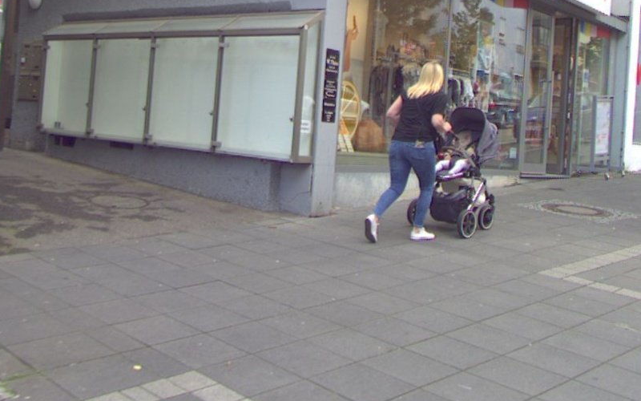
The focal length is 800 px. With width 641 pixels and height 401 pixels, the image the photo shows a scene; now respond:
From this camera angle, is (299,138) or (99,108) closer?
(299,138)

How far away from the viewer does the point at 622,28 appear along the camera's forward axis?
1478cm

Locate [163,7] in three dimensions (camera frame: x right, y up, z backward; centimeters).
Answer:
(-196, 231, -962)

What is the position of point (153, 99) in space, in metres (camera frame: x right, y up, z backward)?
(-2.11, 1.21, -9.79)

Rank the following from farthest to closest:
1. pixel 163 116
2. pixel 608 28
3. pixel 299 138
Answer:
pixel 608 28
pixel 163 116
pixel 299 138

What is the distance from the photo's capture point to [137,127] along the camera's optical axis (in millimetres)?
9960

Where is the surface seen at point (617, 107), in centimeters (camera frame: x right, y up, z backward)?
(493, 154, -1407)

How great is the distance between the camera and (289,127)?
8.56 meters

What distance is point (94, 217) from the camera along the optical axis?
24.0 feet

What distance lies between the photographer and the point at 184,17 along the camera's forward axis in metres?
9.35

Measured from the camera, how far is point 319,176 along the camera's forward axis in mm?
8376

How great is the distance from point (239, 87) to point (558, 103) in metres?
8.04

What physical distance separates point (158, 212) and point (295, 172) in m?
1.54

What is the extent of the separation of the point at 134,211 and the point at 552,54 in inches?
385

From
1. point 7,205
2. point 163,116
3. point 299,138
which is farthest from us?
point 163,116

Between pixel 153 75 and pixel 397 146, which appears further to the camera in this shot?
pixel 153 75

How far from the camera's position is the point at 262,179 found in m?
8.52

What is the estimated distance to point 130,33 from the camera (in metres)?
9.57

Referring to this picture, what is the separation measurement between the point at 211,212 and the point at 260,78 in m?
1.65

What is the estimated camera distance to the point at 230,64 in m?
9.03

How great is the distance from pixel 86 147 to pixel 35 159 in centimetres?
69

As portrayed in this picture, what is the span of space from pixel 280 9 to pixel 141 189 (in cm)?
251

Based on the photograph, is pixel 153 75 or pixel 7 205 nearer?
pixel 7 205
